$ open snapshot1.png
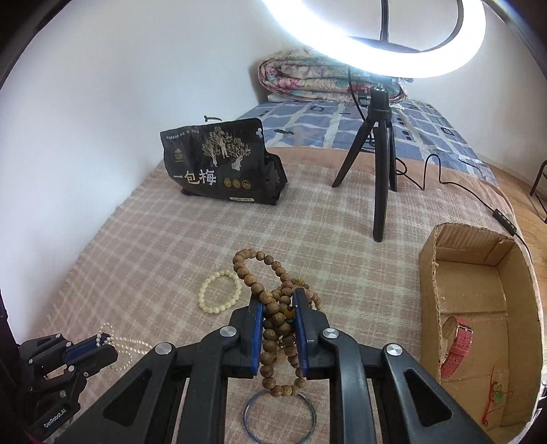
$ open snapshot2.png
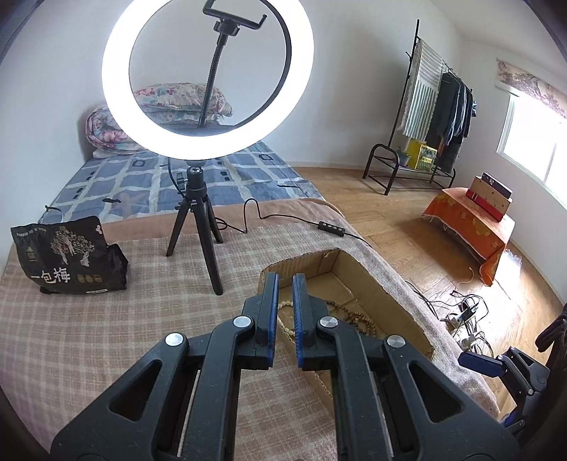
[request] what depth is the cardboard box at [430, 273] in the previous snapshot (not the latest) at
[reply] Around 16.4 centimeters
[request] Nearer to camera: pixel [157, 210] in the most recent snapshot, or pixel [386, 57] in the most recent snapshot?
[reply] Pixel [157, 210] in the most recent snapshot
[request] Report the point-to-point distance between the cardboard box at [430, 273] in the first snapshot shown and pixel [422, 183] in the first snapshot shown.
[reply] Around 26.3 centimeters
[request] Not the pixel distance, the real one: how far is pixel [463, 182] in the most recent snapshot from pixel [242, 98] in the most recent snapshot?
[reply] Around 281.2 centimeters
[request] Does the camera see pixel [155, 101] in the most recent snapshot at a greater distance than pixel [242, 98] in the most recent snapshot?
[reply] No
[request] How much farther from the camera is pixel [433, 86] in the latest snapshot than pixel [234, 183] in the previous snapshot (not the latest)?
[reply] 105.5 centimeters
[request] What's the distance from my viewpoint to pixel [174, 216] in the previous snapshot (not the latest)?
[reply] Around 37.6 centimeters
